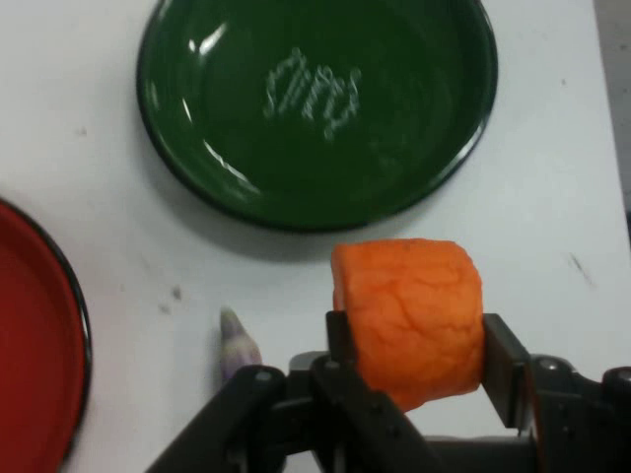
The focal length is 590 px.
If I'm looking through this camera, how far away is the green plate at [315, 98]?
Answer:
around 39.7 cm
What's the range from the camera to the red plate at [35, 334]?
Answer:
around 35.7 cm
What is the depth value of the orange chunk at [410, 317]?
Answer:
around 16.4 cm
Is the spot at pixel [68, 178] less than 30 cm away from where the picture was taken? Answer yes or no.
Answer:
no
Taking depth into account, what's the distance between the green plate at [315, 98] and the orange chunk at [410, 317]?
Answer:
around 26.1 cm
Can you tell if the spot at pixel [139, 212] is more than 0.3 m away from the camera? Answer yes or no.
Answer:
yes
